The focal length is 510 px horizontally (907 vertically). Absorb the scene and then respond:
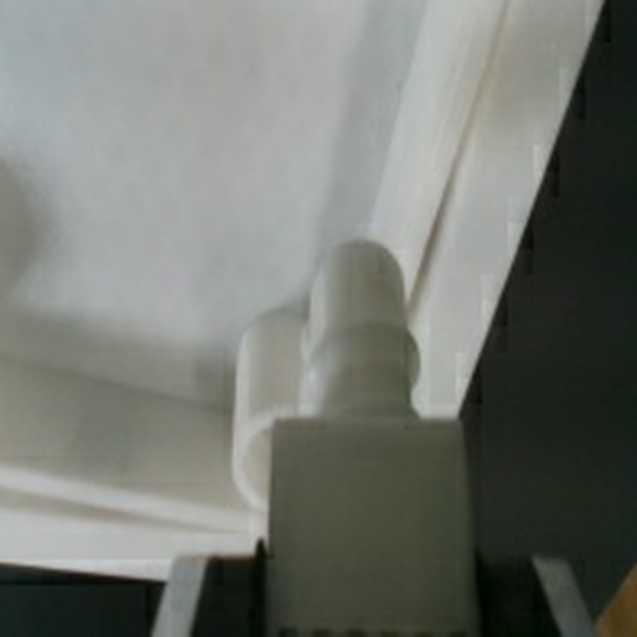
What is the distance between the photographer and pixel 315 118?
149mm

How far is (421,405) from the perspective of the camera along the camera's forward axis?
16.1cm

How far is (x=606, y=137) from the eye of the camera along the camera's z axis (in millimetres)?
160

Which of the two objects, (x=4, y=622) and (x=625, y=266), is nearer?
(x=625, y=266)

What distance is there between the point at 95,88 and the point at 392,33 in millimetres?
83

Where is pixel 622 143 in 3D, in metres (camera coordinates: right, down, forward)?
(0.097, -0.031, 0.161)

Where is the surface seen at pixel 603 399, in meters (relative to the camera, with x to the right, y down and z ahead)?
(0.119, 0.019, 0.211)

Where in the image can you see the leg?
(367, 499)

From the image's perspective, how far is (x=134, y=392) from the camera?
18.7 cm

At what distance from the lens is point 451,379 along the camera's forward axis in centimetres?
15.5

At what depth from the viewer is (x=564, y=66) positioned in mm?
115

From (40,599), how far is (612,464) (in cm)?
27.0

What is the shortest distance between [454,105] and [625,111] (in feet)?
0.239

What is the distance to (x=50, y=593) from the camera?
247 millimetres

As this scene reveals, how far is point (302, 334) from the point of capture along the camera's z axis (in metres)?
0.170

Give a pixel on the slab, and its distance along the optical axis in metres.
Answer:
[192, 192], 0.158 metres

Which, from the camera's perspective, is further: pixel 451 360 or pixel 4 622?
pixel 4 622

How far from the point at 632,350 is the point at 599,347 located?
0.046 feet

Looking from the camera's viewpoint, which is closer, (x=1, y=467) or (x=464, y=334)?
(x=464, y=334)
